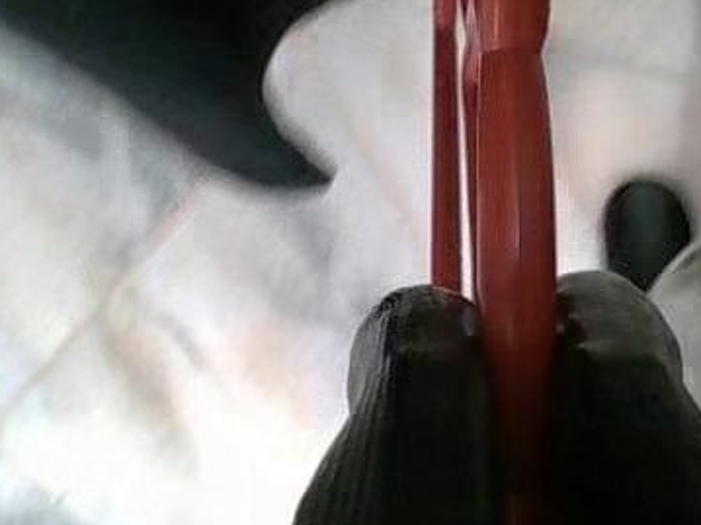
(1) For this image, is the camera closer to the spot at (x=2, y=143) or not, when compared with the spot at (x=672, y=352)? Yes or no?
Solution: no
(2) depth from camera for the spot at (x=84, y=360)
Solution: The depth of the spot at (x=84, y=360) is 73 cm.
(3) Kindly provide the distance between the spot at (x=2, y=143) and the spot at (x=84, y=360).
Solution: The spot at (x=2, y=143) and the spot at (x=84, y=360) are 20 cm apart.
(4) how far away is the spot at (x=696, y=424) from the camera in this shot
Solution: Along the camera's viewing axis, the spot at (x=696, y=424) is 6 cm out.
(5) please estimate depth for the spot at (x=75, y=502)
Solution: The spot at (x=75, y=502) sits 75 cm from the camera.
